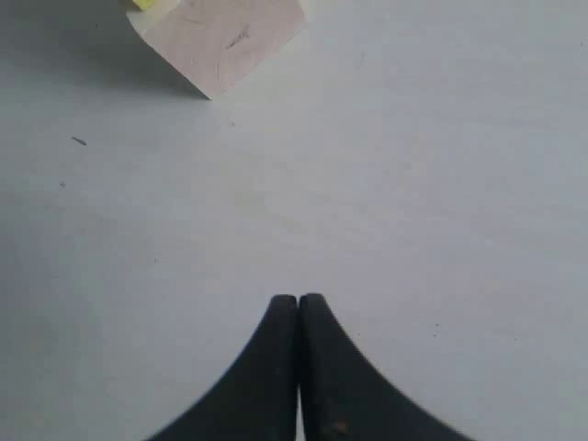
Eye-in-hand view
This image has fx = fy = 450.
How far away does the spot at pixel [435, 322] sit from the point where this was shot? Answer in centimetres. Looks like 23.5 centimetres.
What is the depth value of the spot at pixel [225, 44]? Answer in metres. 0.258 metres or so.
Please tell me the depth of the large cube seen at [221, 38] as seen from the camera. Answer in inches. I'd estimate 9.9 inches.
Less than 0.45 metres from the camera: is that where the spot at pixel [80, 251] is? yes
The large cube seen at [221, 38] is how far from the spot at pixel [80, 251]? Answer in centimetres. Around 16.8 centimetres.
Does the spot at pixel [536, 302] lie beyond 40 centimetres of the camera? no
